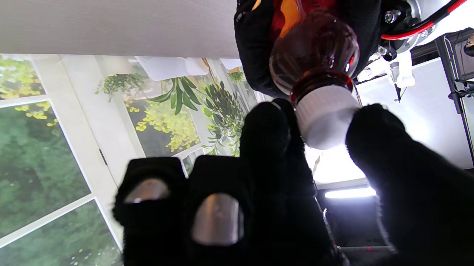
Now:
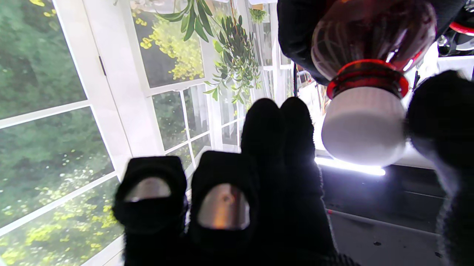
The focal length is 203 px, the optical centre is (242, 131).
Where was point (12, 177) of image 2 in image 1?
out of view
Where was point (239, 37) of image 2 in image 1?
[224, 98]
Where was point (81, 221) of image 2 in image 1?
out of view
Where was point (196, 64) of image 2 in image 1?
[190, 132]
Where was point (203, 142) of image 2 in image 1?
hidden
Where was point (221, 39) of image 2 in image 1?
[209, 105]
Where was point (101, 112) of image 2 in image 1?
[106, 202]
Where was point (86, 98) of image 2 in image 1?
[89, 192]
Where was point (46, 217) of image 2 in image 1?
out of view
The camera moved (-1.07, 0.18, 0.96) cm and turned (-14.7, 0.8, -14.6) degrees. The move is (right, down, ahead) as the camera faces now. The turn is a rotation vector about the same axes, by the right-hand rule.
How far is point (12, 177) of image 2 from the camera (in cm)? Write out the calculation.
Same point in image 1: out of view, so can't triangulate
Estimated depth ≈ 33.6 cm
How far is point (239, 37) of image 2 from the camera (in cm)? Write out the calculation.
Same point in image 1: (224, 98)
Lens distortion: small
Without the rotation = (224, 98) rotated by (14.7, -0.8, 14.6) degrees = (236, 37)
Disparity in x = 236 − 239 = -3 px, too small to triangulate
Estimated depth ≈ 80.3 cm
